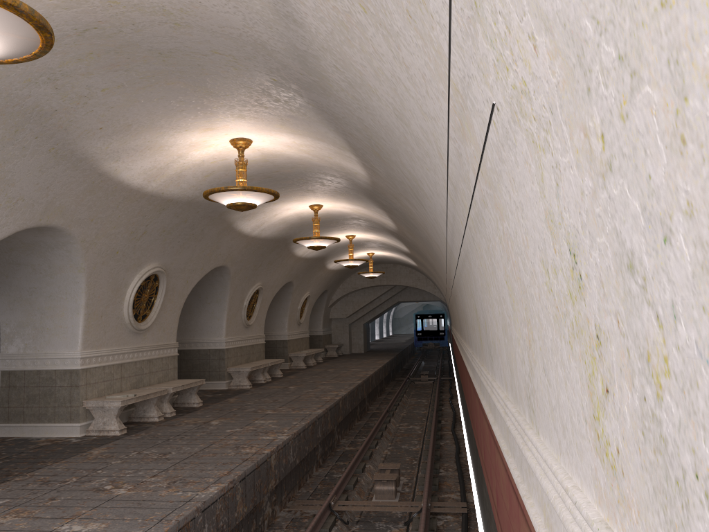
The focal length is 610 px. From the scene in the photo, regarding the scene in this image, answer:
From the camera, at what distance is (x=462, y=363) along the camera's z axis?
10.2m

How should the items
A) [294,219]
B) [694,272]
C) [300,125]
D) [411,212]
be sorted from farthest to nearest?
[294,219] → [411,212] → [300,125] → [694,272]

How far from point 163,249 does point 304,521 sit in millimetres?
5206

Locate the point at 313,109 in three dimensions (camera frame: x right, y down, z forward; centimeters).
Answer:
(-40, -155, 611)

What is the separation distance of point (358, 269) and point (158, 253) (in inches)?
657

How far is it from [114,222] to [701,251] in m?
9.11

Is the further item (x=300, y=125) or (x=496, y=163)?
(x=300, y=125)

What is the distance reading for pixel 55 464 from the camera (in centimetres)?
715

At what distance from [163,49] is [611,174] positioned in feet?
17.9

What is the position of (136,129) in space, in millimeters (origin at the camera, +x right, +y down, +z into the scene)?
(-2541, -1588, 7165)

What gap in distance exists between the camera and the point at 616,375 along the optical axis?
82 cm

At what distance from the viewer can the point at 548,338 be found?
135 cm

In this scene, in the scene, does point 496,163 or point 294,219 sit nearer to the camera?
point 496,163

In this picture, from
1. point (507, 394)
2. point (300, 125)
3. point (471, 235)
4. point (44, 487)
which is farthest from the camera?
point (300, 125)

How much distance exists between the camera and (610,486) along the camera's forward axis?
940 mm

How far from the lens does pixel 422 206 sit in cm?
634

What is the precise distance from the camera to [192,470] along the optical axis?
6648 mm

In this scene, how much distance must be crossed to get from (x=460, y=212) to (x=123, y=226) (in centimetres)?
717

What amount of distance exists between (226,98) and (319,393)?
8.27m

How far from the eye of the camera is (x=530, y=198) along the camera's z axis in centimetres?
121

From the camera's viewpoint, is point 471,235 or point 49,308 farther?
point 49,308

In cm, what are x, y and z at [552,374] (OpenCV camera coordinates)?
(44, 24, 135)

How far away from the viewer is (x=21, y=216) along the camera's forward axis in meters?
7.07
